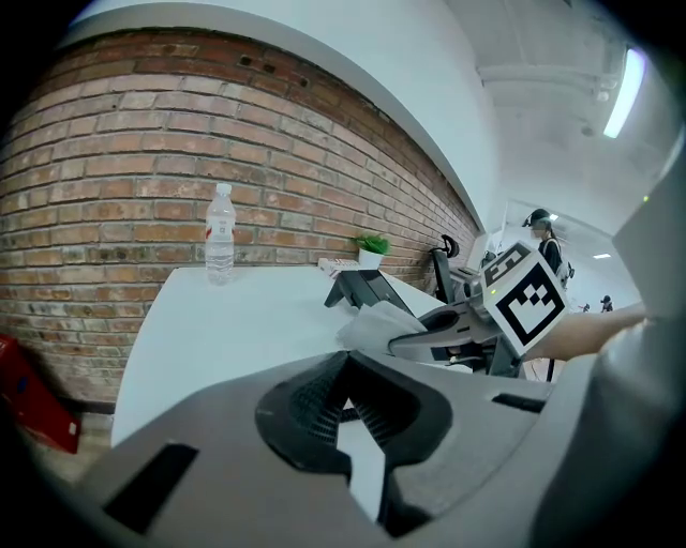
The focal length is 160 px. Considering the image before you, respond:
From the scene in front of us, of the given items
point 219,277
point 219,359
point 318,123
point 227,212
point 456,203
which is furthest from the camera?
point 456,203

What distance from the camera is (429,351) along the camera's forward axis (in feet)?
0.508

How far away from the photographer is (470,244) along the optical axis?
6.859ft

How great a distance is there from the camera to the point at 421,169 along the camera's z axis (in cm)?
80.5

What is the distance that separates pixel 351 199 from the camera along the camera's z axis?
24.19 inches

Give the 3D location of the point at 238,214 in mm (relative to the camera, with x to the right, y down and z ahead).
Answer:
(-304, -169, 403)

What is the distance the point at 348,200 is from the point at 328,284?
1.138 feet

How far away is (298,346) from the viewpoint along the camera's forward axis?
0.787 ft

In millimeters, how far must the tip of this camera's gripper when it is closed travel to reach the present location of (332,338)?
180

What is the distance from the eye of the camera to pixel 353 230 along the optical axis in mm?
677

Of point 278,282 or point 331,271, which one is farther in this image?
point 331,271

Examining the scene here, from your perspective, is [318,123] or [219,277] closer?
[219,277]

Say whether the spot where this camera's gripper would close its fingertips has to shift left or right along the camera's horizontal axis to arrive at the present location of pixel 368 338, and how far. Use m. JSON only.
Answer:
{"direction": "right", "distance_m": 0.025}

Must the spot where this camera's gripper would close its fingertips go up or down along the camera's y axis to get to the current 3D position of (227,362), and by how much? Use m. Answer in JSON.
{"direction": "down", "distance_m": 0.066}

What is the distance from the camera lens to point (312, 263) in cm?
61.9

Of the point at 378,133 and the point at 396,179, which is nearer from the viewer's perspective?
the point at 378,133

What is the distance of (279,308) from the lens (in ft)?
1.055

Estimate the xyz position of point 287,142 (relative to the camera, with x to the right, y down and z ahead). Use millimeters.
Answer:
(-171, -396, 399)

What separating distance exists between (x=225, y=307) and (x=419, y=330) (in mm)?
338

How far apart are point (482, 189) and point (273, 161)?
1.933 m

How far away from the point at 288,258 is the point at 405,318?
0.458 metres

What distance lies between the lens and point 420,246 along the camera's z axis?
43.16 inches

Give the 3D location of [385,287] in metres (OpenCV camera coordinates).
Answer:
(0.089, 0.031, 0.344)

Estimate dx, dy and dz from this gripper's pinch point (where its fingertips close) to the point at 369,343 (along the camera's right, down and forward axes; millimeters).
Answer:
(26, 43, 102)

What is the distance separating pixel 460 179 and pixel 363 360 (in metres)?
1.278

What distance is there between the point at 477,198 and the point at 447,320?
5.651 feet

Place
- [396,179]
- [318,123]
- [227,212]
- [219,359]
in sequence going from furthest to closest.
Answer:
[396,179], [318,123], [227,212], [219,359]
